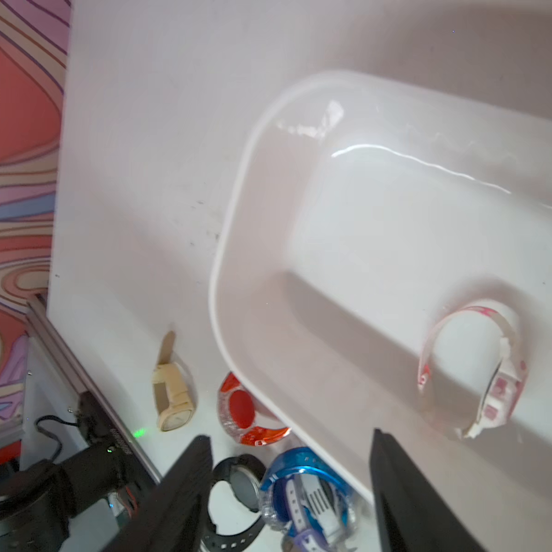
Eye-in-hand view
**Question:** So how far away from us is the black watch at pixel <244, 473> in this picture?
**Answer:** 281 mm

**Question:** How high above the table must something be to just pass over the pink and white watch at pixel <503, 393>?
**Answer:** 33 mm

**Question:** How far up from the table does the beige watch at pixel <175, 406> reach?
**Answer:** 26 mm

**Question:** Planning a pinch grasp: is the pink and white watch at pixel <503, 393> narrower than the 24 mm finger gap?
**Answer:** nope

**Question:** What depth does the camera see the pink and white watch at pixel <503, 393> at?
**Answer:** 144 mm

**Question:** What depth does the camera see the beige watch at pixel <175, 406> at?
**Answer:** 314 mm

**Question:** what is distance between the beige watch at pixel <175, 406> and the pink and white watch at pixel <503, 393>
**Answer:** 287 mm

